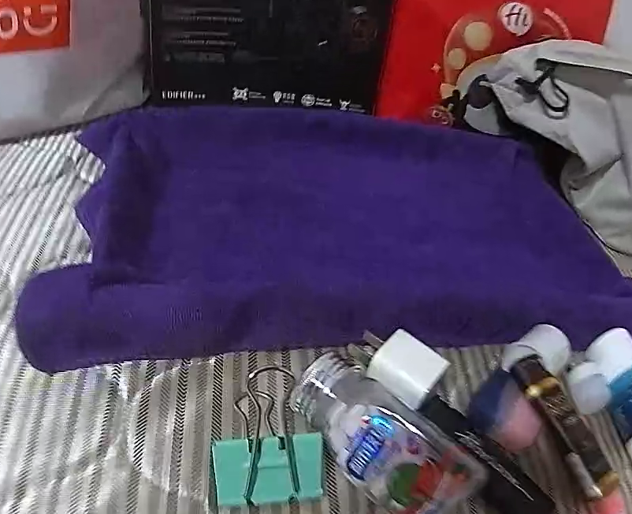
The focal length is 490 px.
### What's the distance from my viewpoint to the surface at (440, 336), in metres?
0.245 metres

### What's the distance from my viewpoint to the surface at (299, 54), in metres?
0.427 metres

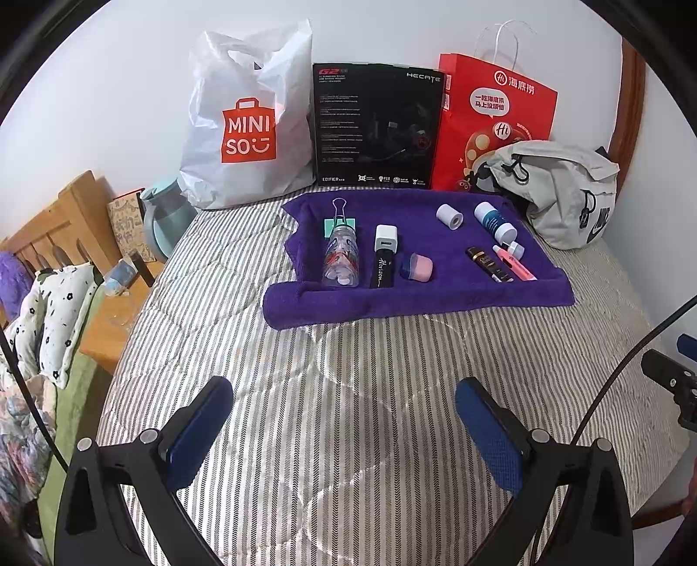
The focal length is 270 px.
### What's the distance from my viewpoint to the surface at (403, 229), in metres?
0.370 metres

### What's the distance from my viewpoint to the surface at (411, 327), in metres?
0.270 metres

